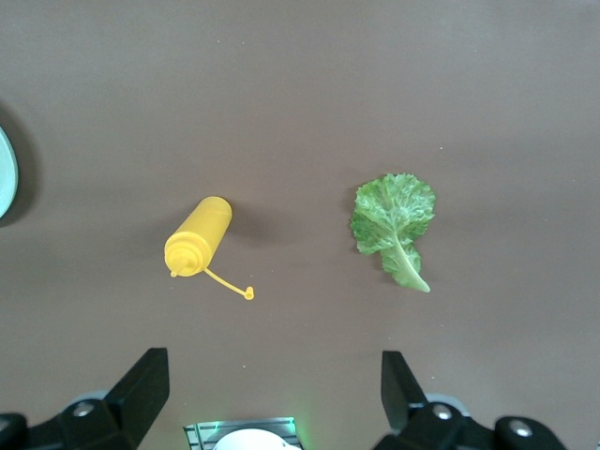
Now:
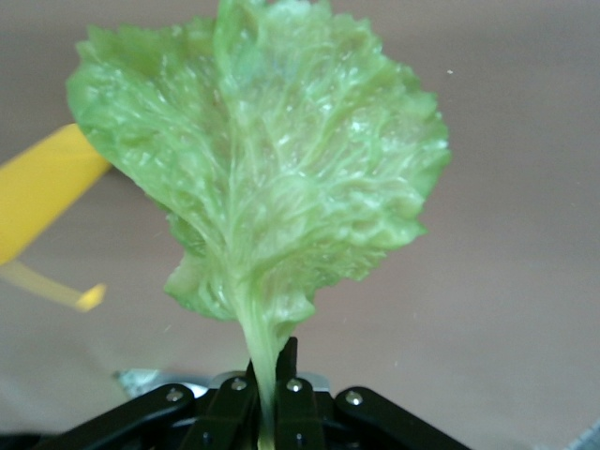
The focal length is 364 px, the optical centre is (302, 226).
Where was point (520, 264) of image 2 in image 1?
[508, 271]
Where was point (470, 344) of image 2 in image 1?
[487, 348]
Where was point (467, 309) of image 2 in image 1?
[479, 315]
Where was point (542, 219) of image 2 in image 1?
[514, 235]
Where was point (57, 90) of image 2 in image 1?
[203, 177]
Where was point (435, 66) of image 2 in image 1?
[432, 146]
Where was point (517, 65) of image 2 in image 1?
[476, 142]
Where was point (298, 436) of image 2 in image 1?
on the gripper
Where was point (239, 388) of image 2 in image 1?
on the gripper
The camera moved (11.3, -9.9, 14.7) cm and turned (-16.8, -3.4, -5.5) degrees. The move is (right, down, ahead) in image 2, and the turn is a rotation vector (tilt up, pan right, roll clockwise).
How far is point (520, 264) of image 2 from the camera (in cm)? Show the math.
Match in image 1: (508, 271)
Lens distortion: small
Corrected for the turn = (508, 271) rotated by (16.8, 3.4, 5.5) degrees = (537, 185)
Parallax in y = 185 − 264 = -79 px
Pixels from centre = 185 − 226 = -41 px
Depth = (focal length × move down − pixels from centre × move ahead) ÷ parallax = (364 × (-9.9) − (-41) × 14.7) ÷ (-79) = (-3603.6 − (-602.7)) ÷ (-79) = -3000.9 ÷ (-79) = 38.0 cm
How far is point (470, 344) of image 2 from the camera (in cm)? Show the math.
Match in image 1: (487, 348)
Lens distortion: small
Corrected for the turn = (487, 348) rotated by (16.8, 3.4, 5.5) degrees = (496, 256)
Parallax in y = 256 − 344 = -88 px
Pixels from centre = 256 − 226 = 30 px
Depth = (focal length × move down − pixels from centre × move ahead) ÷ parallax = (364 × (-9.9) − 30 × 14.7) ÷ (-88) = (-3603.6 − 441) ÷ (-88) = -4044.6 ÷ (-88) = 46.0 cm
